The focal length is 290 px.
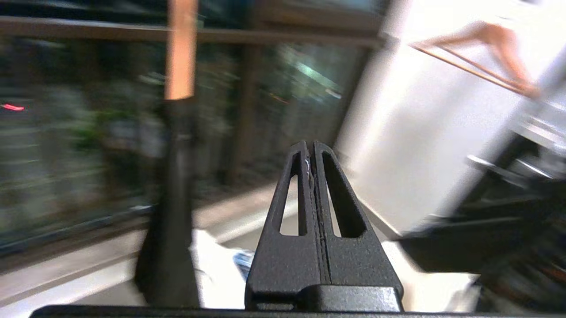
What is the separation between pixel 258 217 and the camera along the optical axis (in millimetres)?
1454

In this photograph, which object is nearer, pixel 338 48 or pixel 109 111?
pixel 109 111

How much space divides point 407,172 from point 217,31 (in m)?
1.28

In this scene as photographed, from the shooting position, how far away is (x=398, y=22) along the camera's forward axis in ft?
4.88

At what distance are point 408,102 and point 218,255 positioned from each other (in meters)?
1.22

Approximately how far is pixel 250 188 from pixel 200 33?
80.3 centimetres

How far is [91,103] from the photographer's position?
0.81m

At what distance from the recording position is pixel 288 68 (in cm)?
117.1

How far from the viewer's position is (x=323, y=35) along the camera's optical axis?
3.933 feet

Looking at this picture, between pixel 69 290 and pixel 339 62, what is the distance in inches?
54.23

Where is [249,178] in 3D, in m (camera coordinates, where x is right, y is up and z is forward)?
(-0.182, -0.089, 1.412)

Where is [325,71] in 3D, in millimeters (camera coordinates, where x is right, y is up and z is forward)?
(175, 402, 1319)

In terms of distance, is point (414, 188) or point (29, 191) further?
point (414, 188)

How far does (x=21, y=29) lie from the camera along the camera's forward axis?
647mm

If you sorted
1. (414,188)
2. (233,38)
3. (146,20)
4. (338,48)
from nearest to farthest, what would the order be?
(146,20) < (233,38) < (338,48) < (414,188)

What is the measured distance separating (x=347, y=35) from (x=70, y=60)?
1041mm

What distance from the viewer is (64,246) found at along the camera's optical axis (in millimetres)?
1023

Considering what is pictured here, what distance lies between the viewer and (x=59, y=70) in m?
0.72

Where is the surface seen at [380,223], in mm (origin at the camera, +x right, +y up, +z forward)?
(622, -422, 1912)

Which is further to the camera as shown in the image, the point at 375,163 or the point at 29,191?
the point at 375,163

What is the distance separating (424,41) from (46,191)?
166.1cm

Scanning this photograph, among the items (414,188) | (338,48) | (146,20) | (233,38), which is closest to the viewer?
(146,20)

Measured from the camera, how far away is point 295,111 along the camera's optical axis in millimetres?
1348
